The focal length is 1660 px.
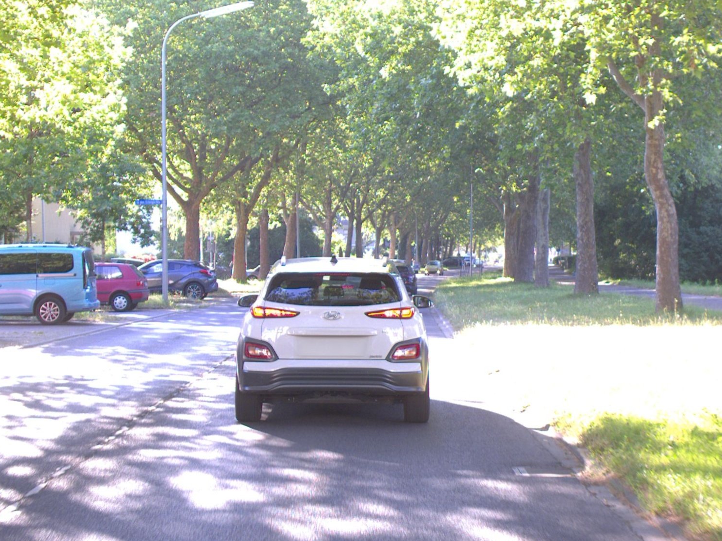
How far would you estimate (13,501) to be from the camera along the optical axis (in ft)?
35.0

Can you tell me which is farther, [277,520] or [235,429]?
[235,429]

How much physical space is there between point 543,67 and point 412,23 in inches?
455

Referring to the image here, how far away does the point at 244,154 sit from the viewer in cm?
7497

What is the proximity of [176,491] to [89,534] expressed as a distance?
1.80m

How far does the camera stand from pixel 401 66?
160 feet

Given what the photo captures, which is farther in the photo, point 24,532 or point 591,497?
point 591,497

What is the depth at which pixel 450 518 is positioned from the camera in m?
9.95

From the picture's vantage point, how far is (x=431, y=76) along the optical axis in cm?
4843

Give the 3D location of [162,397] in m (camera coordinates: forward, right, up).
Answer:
(18.78, -2.25, -1.43)

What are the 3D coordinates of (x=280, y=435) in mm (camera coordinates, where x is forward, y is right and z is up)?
(14539, -710, -1439)

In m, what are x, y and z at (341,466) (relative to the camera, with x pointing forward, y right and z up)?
(12.41, -0.15, -1.46)

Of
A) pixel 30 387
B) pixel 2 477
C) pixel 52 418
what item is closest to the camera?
pixel 2 477

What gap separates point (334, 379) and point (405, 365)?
2.10 ft

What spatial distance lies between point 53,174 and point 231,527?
99.4 ft

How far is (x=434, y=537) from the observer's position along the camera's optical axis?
9158 mm

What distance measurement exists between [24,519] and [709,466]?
441cm

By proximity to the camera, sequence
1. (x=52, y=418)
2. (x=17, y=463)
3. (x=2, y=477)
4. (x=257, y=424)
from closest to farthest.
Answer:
(x=2, y=477), (x=17, y=463), (x=257, y=424), (x=52, y=418)

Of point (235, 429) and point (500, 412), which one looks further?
point (500, 412)

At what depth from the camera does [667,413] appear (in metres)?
14.0

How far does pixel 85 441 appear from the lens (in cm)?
1426

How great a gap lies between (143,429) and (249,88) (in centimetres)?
4938

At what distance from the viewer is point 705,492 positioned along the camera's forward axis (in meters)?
9.84
